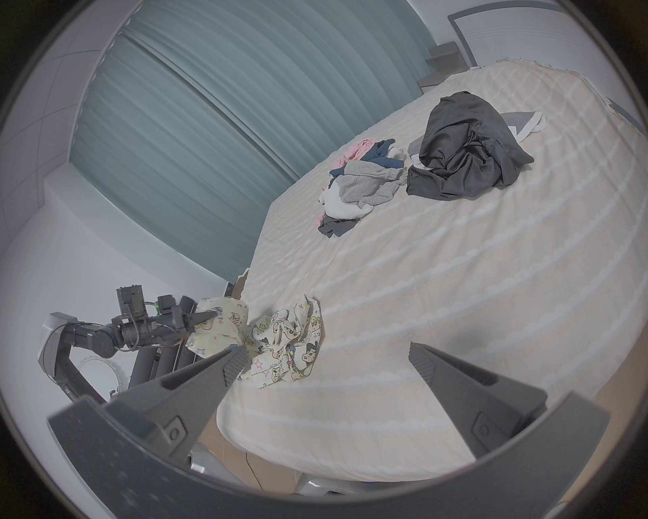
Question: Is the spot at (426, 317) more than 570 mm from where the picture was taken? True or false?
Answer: False

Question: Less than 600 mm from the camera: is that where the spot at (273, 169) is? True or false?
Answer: False

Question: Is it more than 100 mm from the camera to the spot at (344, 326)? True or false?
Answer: True

